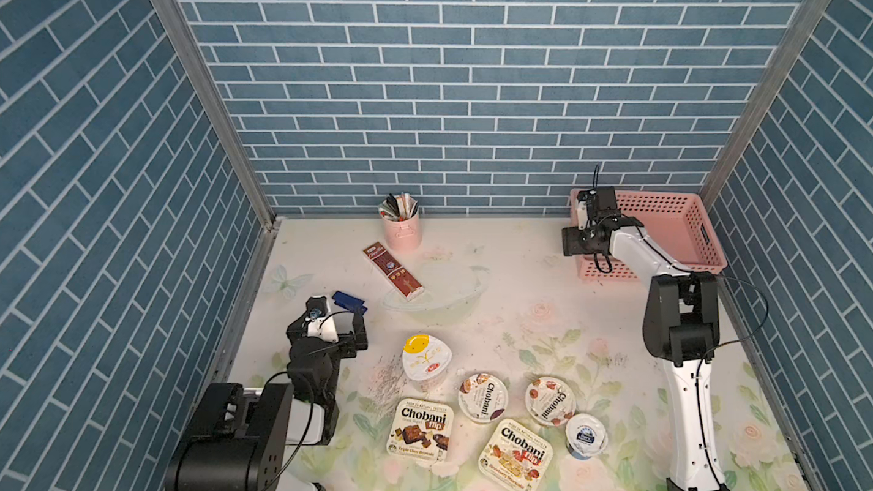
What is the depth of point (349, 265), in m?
1.12
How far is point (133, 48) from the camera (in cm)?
76.4
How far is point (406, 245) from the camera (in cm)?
113.4
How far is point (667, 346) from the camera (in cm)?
66.4
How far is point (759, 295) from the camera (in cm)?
102.2
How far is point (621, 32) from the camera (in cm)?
89.3
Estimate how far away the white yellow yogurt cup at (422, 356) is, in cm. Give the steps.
Real size ≈ 8.5 cm
Edges: (406, 372), (438, 340)
Size in pixels = √((438 - 406)² + (372 - 340)²) = 45 px
Focal length ≈ 450 px
Distance from the camera = focal length · real size / size in pixels = 450 · 8.5 / 45 = 85.0 cm
